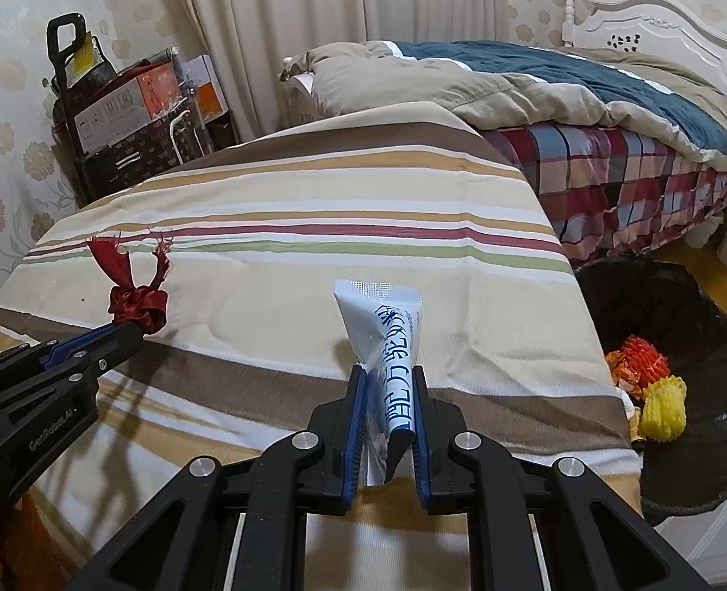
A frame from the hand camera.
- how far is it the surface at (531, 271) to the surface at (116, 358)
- approximately 24.1 centimetres
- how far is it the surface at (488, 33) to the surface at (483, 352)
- approximately 251.5 centimetres
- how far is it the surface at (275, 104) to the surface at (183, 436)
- approximately 198.2 centimetres
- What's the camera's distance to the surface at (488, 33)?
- approximately 167.5 centimetres
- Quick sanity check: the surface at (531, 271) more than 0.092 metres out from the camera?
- yep
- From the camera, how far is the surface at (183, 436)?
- approximately 14.3 centimetres
